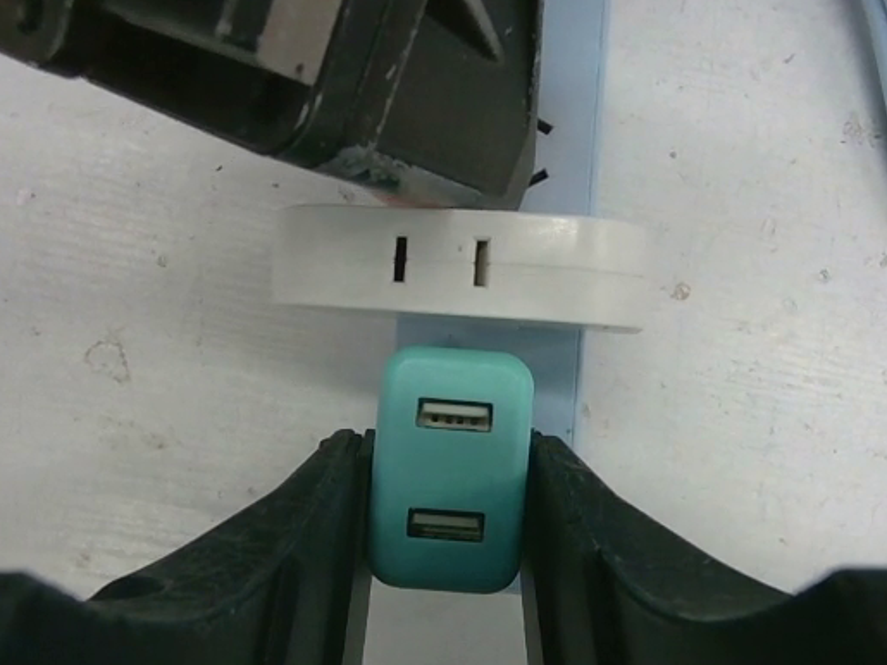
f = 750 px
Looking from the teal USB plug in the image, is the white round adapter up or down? up
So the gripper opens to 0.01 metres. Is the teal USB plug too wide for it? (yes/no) yes
